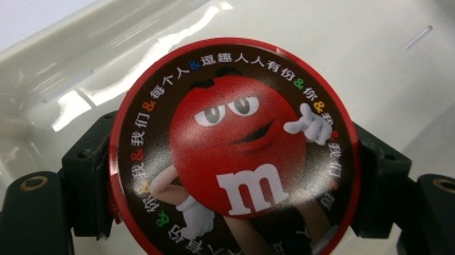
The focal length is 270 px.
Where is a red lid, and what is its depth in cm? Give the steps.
Pixel: (234, 154)
Opposite edges: (110, 145), (355, 145)
Size in the image = 355 - 110 = 245 px
True size ≈ 6.8 cm
Depth = focal length · true size / size in the image = 270 · 6.8 / 245 = 7.5 cm
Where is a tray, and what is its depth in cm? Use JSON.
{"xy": [360, 17], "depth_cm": 20.6}
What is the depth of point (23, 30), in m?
0.176
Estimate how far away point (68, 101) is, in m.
0.168
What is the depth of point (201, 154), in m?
0.070
